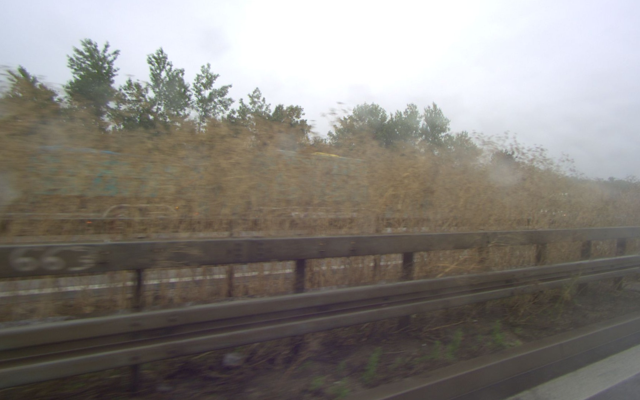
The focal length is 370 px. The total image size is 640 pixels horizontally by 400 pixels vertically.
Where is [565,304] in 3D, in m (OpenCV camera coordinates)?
(3.07, 1.26, 4.74)

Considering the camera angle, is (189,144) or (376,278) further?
(376,278)

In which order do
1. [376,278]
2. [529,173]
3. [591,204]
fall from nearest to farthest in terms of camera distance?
[376,278] → [529,173] → [591,204]

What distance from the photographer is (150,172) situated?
311 cm

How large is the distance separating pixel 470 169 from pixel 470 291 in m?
1.69

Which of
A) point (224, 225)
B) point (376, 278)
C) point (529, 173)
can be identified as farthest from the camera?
point (529, 173)

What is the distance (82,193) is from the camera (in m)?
3.01

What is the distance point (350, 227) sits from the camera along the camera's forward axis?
3779mm

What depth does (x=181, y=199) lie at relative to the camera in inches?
109

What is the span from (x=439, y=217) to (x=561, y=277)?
1655 mm

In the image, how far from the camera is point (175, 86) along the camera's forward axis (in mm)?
3309

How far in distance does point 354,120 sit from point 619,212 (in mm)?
6975

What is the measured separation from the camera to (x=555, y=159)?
21.8 feet

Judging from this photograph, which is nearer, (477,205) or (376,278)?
(376,278)

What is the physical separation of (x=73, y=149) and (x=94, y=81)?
2.94ft

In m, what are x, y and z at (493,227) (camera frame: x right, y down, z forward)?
(2.08, 0.32, 4.52)

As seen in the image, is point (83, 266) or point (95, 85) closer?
point (83, 266)

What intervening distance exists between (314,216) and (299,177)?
50 cm

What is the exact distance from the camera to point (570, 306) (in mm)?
5320

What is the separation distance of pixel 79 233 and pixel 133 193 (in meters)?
0.50

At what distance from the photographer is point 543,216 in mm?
6357

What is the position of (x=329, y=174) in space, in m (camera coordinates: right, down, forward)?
(0.09, -0.25, 3.81)

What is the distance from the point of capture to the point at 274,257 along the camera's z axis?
10.2 feet
